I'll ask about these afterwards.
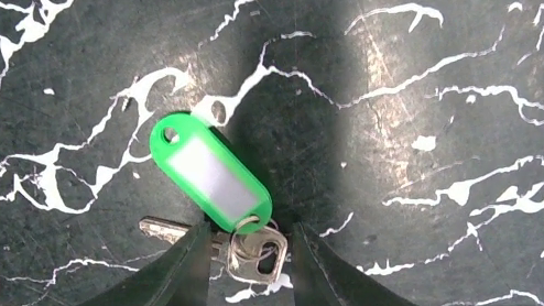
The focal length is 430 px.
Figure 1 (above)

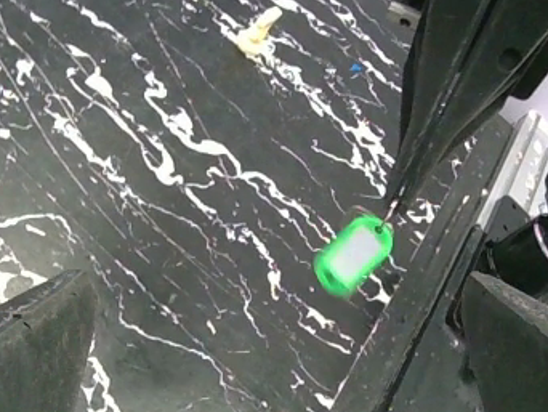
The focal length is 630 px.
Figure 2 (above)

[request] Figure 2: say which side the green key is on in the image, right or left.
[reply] Right.
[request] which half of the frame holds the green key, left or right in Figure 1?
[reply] Left.
